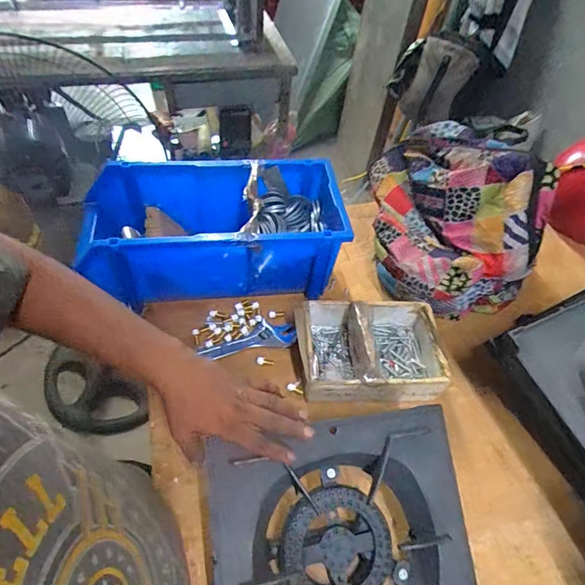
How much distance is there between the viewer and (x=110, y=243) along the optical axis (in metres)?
0.572

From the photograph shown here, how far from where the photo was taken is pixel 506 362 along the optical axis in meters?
0.655

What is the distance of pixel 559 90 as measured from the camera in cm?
118.4

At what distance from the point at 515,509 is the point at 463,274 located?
13.82 inches

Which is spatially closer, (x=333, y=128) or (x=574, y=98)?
(x=574, y=98)

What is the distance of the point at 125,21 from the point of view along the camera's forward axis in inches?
54.42

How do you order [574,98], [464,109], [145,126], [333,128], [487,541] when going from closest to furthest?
1. [487,541]
2. [574,98]
3. [464,109]
4. [145,126]
5. [333,128]

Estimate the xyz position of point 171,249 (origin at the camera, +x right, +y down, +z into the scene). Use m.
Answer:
(-0.182, -0.065, 0.610)

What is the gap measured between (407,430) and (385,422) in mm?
28

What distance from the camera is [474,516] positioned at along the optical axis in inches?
22.14

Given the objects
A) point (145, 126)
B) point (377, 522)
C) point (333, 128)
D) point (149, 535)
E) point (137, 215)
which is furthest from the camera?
point (333, 128)

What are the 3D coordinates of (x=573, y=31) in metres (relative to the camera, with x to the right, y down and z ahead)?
(0.791, -0.733, 1.135)

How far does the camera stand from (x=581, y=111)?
1148mm

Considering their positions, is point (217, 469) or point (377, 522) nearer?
point (217, 469)

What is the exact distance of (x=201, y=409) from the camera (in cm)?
43.1

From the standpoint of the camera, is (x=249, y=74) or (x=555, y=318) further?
(x=249, y=74)

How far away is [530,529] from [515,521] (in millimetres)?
20

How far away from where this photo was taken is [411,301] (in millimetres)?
696

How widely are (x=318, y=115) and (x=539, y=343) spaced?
2177 millimetres

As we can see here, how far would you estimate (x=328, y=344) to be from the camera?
705mm

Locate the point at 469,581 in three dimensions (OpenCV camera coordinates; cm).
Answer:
(20.4, 33.3, 46.6)

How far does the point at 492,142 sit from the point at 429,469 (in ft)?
1.771

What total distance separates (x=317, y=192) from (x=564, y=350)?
1.568ft
